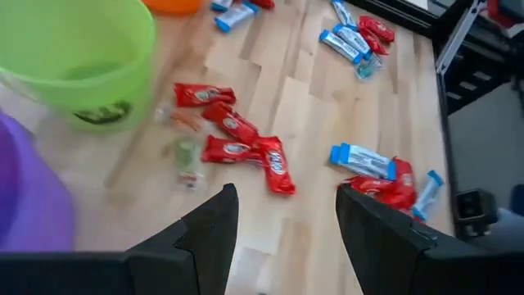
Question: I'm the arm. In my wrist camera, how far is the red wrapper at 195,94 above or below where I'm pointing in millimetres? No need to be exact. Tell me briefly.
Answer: It's 2 mm up.

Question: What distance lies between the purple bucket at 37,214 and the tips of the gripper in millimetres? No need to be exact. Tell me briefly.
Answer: It's 174 mm.

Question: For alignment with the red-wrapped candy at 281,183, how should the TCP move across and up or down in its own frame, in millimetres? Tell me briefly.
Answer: Move the gripper 11 mm right and 107 mm down.

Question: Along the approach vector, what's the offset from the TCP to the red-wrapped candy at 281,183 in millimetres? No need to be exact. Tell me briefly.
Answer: Roughly 221 mm.

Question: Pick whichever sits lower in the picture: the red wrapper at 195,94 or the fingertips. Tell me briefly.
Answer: The fingertips are lower in the picture.

